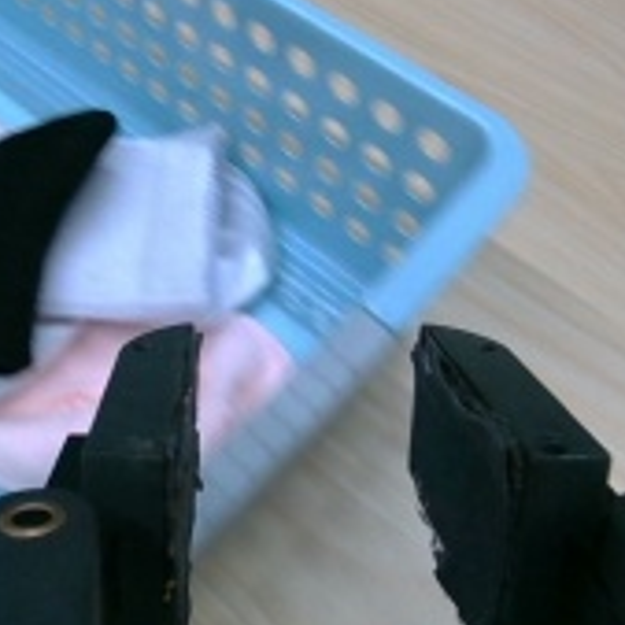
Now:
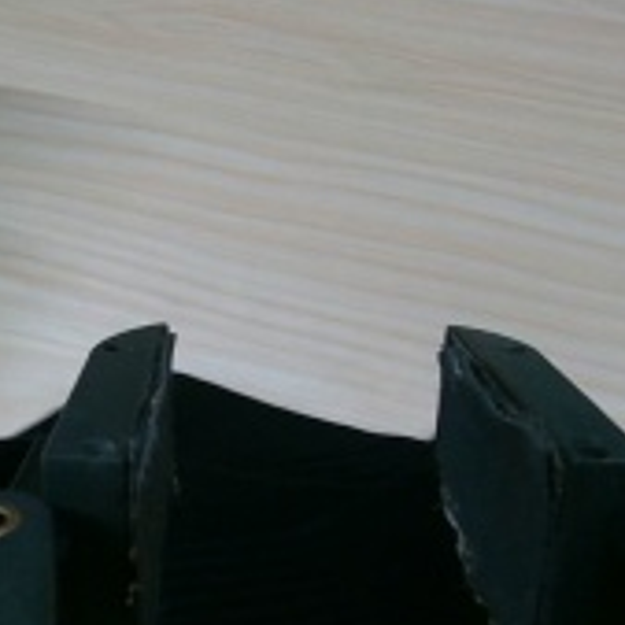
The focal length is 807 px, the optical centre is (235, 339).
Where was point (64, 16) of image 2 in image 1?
[554, 155]
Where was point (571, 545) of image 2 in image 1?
on the gripper
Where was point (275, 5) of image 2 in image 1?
out of view
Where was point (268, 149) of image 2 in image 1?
out of view
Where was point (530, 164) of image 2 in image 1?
out of view
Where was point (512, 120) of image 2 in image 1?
out of view
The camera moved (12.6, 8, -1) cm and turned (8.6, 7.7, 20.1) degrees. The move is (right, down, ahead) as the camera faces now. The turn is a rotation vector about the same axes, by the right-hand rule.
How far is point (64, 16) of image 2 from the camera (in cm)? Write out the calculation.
In image 1: (554, 155)
Lens distortion: small
With the camera's turn undone = (554, 155) rotated by (-8.6, -7.7, -20.1) degrees = (373, 208)
Shift in x = 373 - 64 = 309 px
Pixels from centre = 373 - 235 = 138 px
Depth = (focal length · move right - pixels from centre · move ahead) / shift = (807 · 12.6 - 138 · (-1)) / 309 = (10168.2 - (-138)) / 309 = 10306.2 / 309 = 33.4 cm
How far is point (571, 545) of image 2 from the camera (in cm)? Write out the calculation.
In image 1: it moves with the camera, so can't triangulate
Estimated depth ≈ 7.2 cm
